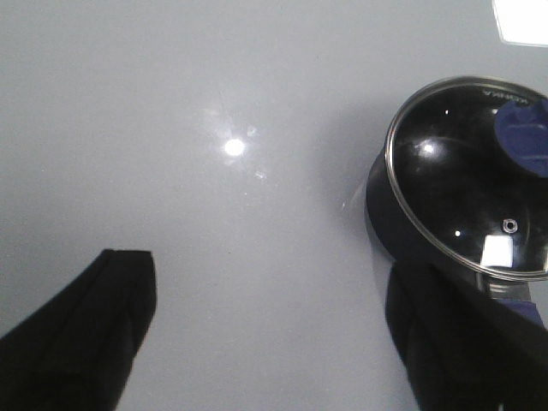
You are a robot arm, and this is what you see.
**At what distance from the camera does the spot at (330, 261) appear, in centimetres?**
37.7 centimetres.

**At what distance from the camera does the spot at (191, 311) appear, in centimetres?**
35.4 centimetres.

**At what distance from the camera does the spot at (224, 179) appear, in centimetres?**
40.5 centimetres.

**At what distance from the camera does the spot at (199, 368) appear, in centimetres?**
33.6 centimetres.

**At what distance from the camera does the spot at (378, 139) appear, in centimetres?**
43.2 centimetres.

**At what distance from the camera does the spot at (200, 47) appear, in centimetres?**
46.9 centimetres.

